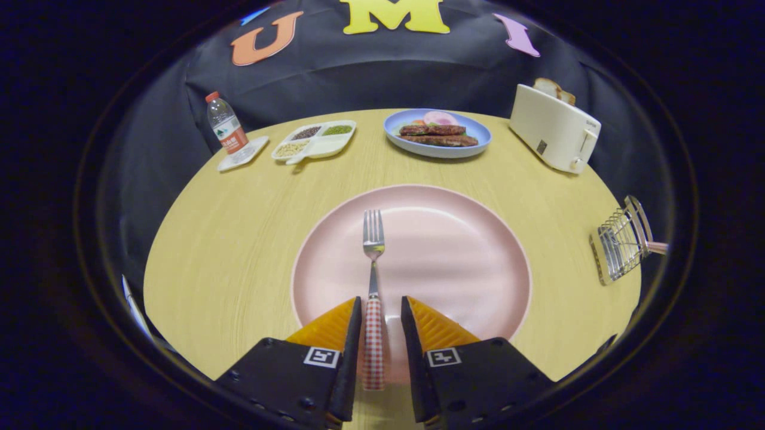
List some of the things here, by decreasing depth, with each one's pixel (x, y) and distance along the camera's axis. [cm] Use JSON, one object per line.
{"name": "blue plate", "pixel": [392, 123], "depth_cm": 33.6}
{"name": "white divided tray", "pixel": [318, 146], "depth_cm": 30.6}
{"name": "cooked meat", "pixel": [431, 129], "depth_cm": 28.1}
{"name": "cooked meat", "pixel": [458, 140], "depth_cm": 25.7}
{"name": "pink plate", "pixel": [445, 250], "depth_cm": 17.4}

